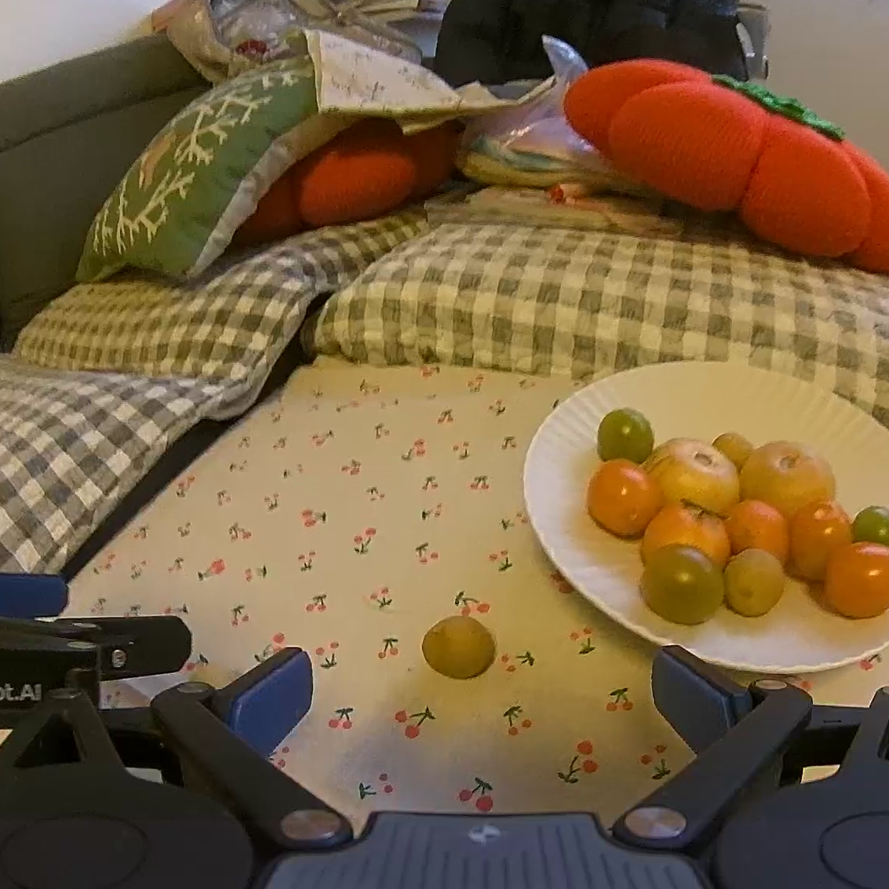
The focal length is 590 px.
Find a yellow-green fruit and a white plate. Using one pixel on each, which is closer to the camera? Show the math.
Yellow-green fruit: pixel (457, 645), depth ≈ 23.8 cm
White plate: pixel (684, 397), depth ≈ 32.3 cm
Compare the depths: 23.8 < 32.3
Answer: yellow-green fruit
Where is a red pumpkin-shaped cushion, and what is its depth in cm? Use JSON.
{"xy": [689, 139], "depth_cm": 36.8}
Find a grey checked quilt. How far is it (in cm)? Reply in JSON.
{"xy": [580, 305], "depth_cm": 38.4}
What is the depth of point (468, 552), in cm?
29.9
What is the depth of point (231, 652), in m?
0.266
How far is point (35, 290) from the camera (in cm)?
60.0
